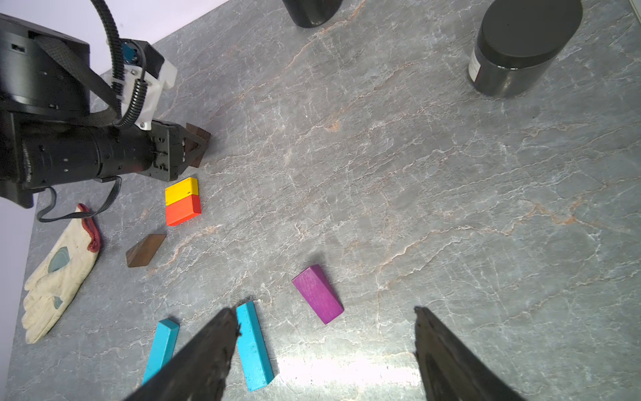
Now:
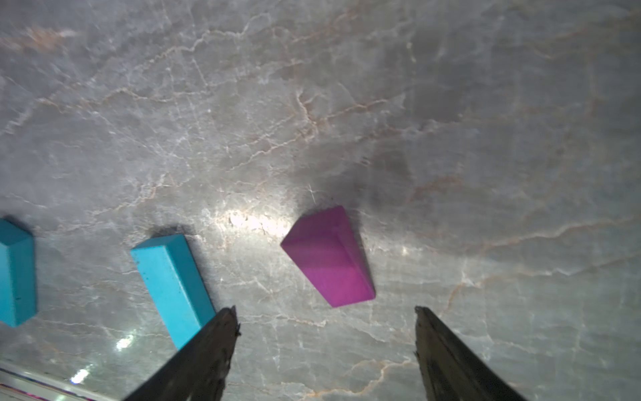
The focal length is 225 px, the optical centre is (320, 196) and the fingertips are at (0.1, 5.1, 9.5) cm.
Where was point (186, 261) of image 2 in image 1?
[254, 318]
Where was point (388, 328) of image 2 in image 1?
[356, 332]
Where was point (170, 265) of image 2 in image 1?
[250, 325]
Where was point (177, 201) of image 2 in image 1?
[251, 283]
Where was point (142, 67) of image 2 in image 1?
[242, 230]
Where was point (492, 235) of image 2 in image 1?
[380, 260]
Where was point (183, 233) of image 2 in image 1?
[252, 300]
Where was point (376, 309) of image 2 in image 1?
[347, 319]
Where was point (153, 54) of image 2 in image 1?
[247, 224]
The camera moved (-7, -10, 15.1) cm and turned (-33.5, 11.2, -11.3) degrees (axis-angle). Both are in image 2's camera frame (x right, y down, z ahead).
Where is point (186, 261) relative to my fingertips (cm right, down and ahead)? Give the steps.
Same point in image 1: (254, 318)
Lens distortion: small, but non-square pixels can throw off triangulation
Depth ≈ 14.5 cm
Right of the camera ≈ -8.7 cm
Down from the camera ≈ 4.0 cm
From the fingertips = (right, down, depth) - fingertips = (-8.7, 4.0, 14.5) - (0.1, 5.1, 9.5) = (-8.8, -1.1, 5.0) cm
Between the fingers? no
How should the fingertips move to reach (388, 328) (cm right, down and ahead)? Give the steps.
Same point in image 1: (356, 332)
Lens distortion: small
Without the rotation = (356, 332) rotated by (33.5, -11.2, 11.3) degrees = (298, 187)
Disparity in y = 187 - 328 = -141 px
Pixels from centre = 187 - 196 = -9 px
Depth = (focal length * move down - pixels from centre * move ahead) / disparity = (225 * (-10) - (-9) * 15.1) / (-141) = (-2250 - (-135.9)) / (-141) = -2114.1 / (-141) = 15.0 cm
Right of the camera ≈ 4.5 cm
Down from the camera ≈ 8.3 cm
From the fingertips = (right, down, depth) - fingertips = (4.5, 8.3, 15.0) - (0.1, 5.1, 9.5) = (4.4, 3.2, 5.5) cm
Between the fingers? no
